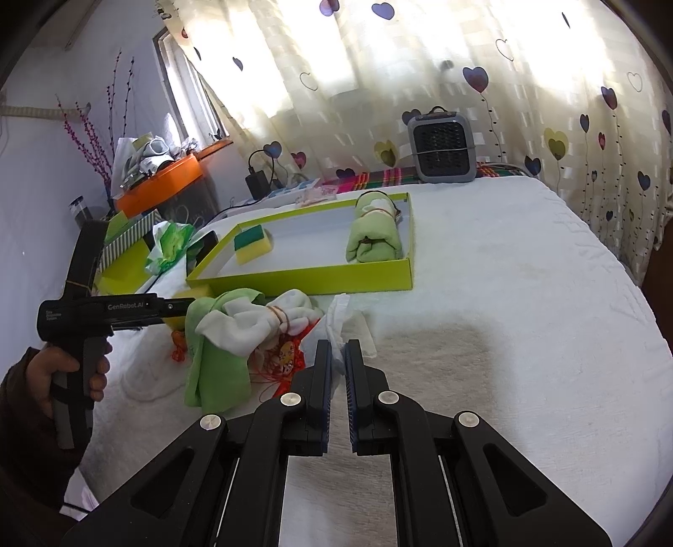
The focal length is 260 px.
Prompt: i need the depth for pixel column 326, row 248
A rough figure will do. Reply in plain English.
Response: Pixel column 326, row 248 has a depth from the camera of 31cm.

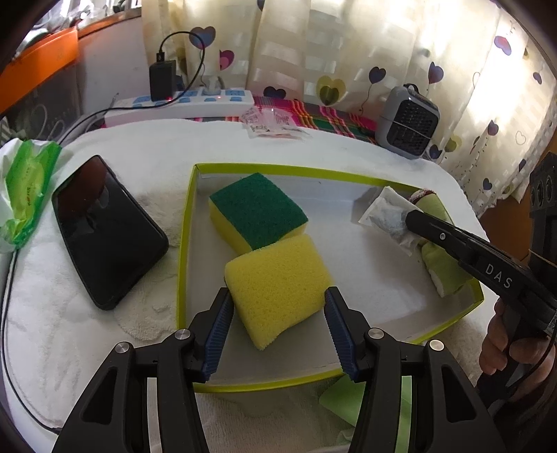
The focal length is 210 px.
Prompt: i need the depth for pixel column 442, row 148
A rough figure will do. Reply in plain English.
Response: Pixel column 442, row 148 has a depth from the camera of 43cm.

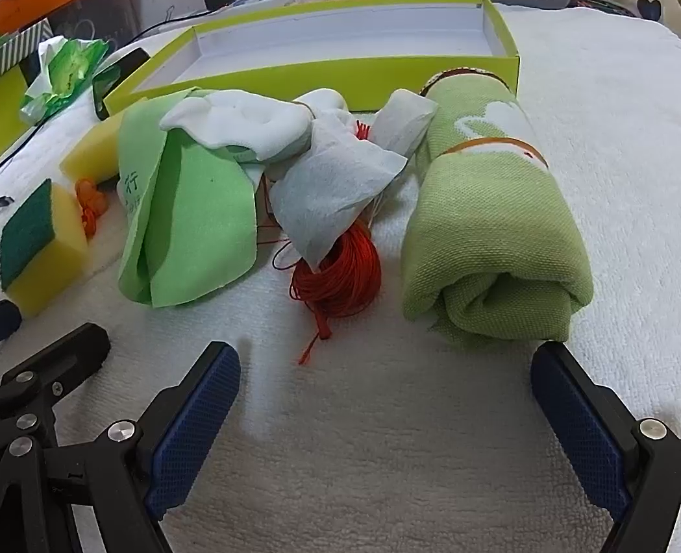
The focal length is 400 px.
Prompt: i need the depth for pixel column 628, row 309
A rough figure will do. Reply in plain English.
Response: Pixel column 628, row 309 has a depth from the camera of 11cm.

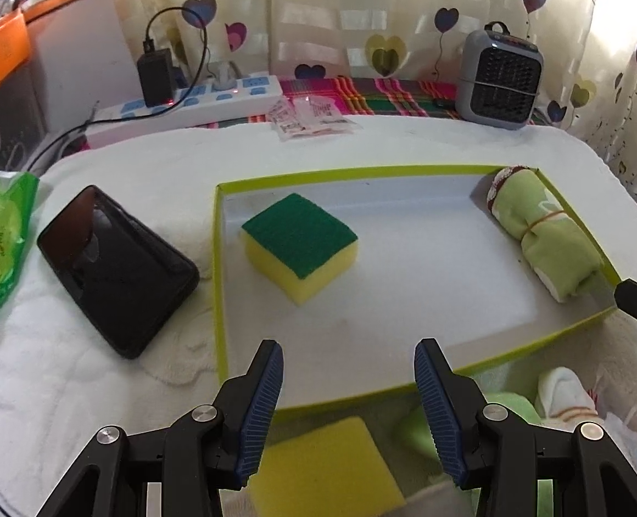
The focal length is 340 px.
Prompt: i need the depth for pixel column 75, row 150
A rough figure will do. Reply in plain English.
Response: Pixel column 75, row 150 has a depth from the camera of 34cm.

